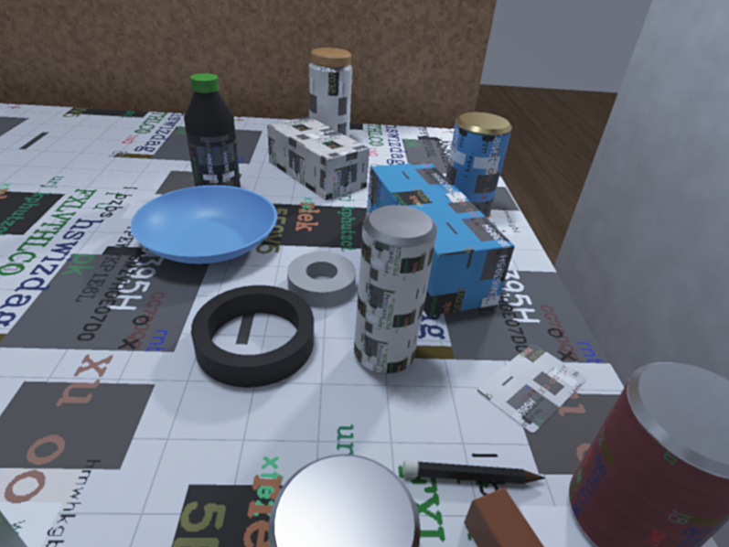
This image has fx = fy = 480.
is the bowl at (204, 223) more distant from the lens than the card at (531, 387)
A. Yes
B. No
A
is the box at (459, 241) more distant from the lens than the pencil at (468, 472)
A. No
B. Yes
B
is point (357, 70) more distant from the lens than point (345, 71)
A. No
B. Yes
B
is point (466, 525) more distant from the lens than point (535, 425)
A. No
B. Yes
A
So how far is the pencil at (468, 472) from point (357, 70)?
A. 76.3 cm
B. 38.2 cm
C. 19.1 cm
A
